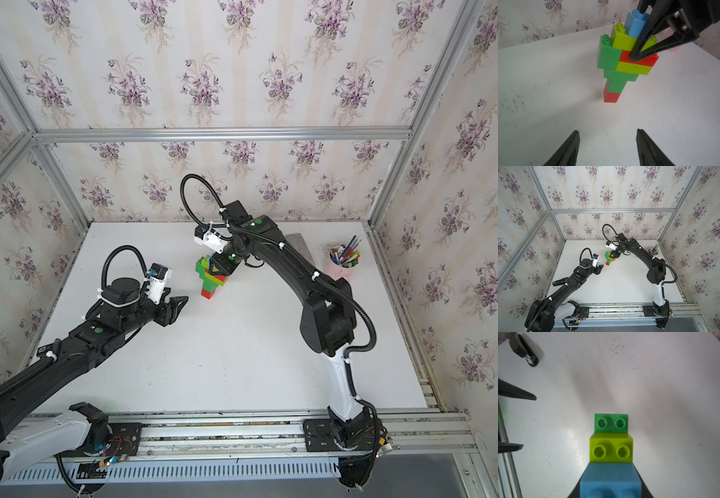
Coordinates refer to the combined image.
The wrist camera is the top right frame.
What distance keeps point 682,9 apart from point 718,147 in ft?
1.208

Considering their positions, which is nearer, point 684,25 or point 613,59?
point 684,25

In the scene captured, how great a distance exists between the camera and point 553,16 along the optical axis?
383 millimetres

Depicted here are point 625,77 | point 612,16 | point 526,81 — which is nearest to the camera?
point 625,77

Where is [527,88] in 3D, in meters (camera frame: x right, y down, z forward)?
(-0.243, 0.015, 0.280)

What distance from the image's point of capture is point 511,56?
33.2 centimetres

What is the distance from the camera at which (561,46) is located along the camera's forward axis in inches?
15.24

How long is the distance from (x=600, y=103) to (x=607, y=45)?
193 millimetres

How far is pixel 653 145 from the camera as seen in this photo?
0.072 m

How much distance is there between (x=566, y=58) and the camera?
356 millimetres

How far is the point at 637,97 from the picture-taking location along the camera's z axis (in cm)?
30.5

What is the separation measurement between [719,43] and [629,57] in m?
0.709

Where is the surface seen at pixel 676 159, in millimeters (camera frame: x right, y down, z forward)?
(165, 175, 230)

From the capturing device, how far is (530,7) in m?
0.330

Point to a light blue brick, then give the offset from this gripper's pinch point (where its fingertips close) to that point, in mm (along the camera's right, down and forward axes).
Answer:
[635,24], offset (28, -109, 5)

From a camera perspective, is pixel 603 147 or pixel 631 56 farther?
pixel 603 147

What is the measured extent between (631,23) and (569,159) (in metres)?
0.134

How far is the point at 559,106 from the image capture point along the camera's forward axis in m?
0.263
